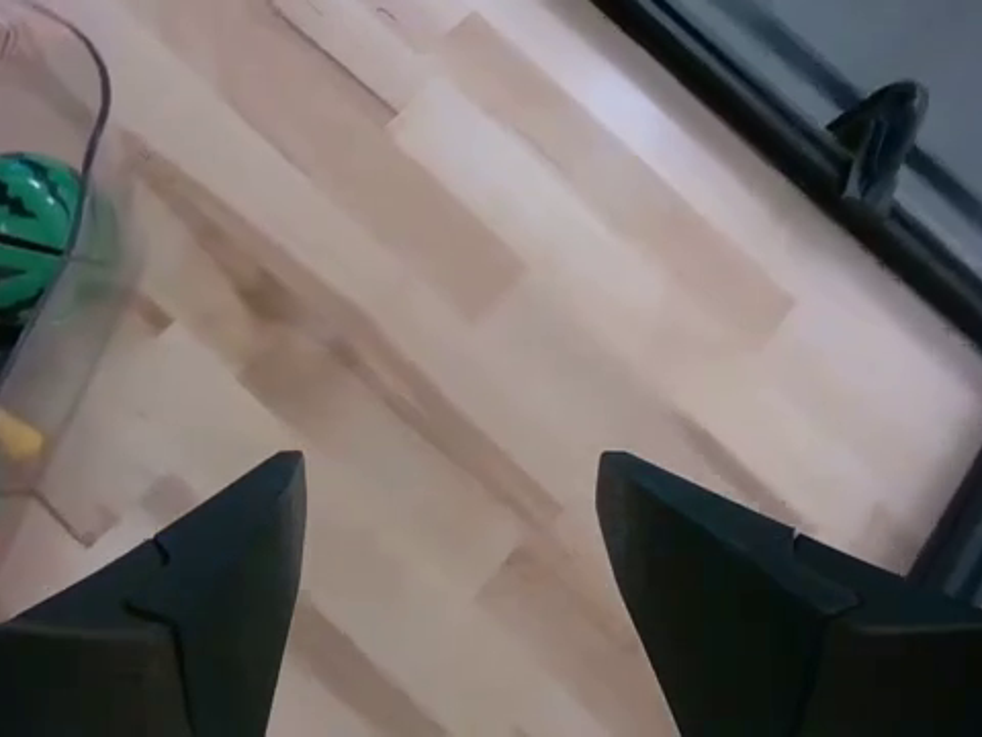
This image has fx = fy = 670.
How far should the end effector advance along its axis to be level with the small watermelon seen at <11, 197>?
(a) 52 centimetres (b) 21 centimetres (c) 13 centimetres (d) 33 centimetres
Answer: (c) 13 centimetres
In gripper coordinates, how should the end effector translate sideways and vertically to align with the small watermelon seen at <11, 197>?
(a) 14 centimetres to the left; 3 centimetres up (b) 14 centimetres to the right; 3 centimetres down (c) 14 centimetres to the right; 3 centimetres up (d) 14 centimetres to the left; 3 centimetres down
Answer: (a) 14 centimetres to the left; 3 centimetres up
